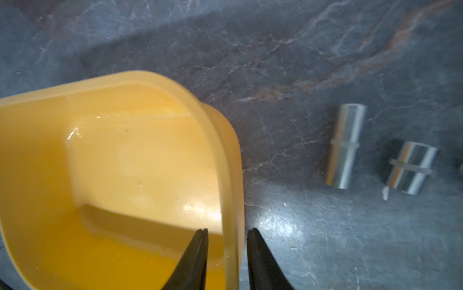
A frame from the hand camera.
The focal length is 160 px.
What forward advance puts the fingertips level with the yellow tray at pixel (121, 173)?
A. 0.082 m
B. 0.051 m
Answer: A
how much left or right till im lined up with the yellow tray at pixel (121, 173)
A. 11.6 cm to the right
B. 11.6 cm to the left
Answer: B
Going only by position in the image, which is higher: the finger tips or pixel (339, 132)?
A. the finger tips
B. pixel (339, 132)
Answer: B
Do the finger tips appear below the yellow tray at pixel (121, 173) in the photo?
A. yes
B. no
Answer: A
